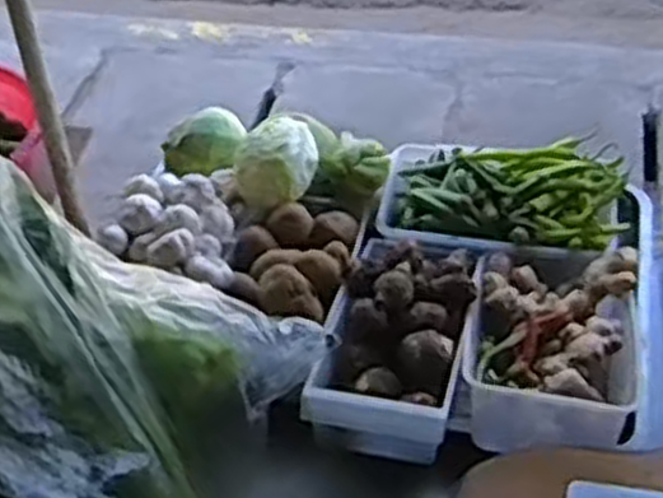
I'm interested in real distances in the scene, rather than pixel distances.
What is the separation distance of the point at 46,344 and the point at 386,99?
202.2 cm

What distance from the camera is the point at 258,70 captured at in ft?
9.298

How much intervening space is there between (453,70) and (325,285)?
6.548 ft

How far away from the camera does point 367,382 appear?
3.091ft

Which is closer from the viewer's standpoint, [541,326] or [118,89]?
[541,326]

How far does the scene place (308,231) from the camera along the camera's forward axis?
1088 mm

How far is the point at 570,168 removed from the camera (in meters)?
1.111

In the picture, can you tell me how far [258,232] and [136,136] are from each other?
178.6 cm

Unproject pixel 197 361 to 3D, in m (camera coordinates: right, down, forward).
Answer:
(-0.115, 0.097, 0.886)

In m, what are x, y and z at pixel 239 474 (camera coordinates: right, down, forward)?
(-0.083, 0.204, 0.929)

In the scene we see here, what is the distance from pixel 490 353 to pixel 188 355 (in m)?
0.297

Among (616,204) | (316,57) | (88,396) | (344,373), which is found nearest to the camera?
(88,396)

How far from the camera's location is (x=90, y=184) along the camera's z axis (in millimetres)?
2629

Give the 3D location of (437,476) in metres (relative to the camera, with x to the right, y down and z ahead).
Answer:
(0.098, 0.210, 0.945)

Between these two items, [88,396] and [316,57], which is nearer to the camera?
[88,396]

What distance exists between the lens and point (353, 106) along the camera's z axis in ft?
9.041

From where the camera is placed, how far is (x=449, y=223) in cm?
109.7

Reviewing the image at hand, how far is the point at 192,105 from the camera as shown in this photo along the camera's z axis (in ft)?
9.222

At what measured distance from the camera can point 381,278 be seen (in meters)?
0.990

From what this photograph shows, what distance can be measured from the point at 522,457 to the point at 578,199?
1.113 ft

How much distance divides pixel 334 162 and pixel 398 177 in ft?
0.298

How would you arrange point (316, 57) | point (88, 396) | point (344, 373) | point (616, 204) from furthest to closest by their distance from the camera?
point (316, 57) → point (616, 204) → point (344, 373) → point (88, 396)

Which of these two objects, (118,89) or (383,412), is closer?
(383,412)
